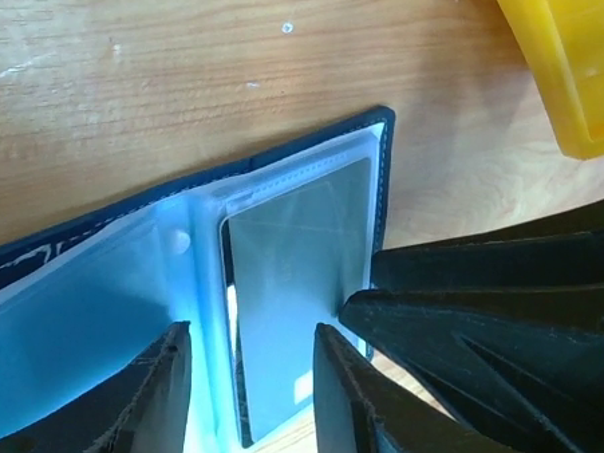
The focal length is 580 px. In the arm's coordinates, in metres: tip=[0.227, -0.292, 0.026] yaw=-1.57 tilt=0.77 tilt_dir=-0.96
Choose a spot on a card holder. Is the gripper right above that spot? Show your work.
Card holder: pixel (6, 330)
Spot straight below the gripper: (219, 310)
Offset right in the picture ≈ -0.055 m
Offset up in the picture ≈ 0.014 m, after correcting for the viewing angle (in raw pixels, the point is below the landing spot)
Picture right, in the arm's axes = (cos(yaw), sin(yaw)) = (cos(-1.57), sin(-1.57)) = (0.001, -1.000)
Picture up, in the arm's axes = (-sin(yaw), cos(yaw)) = (1.000, 0.001)
Move = offset right × picture right + offset up × picture up = -0.055 × (0.001, -1.000) + 0.014 × (1.000, 0.001) = (0.014, 0.055) m
Target = tip + move = (0.227, -0.292) + (0.014, 0.055) = (0.241, -0.237) m
Length of the move = √(0.014² + 0.055²) = 0.057 m
Lined up (within 0.02 m)? 0.057 ≥ 0.02, so no
